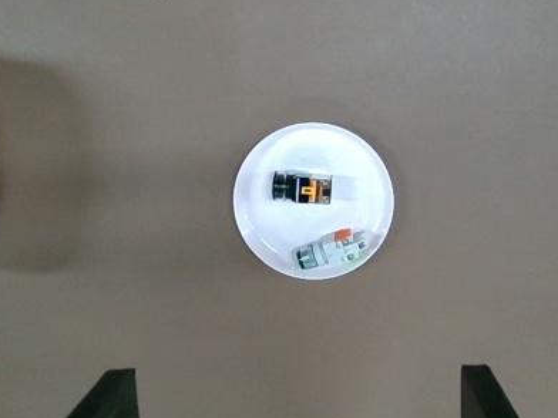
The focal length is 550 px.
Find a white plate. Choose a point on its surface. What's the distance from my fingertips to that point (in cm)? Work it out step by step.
Where the fingertips would meet: pixel (298, 377), depth ≈ 16.4 cm
White plate: pixel (272, 225), depth ≈ 65.7 cm
Forward = object depth − fingertip depth = 65.7 − 16.4 = 49.3 cm
Right of the fingertips ≈ -6.3 cm
Down from the fingertips ≈ -0.2 cm
Distance = √(forward² + right² + down²) = √(49.3² + (-6.3)² + (-0.2)²) = 49.7 cm
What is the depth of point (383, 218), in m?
0.64
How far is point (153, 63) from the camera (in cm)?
63.0
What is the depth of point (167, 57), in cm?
62.8
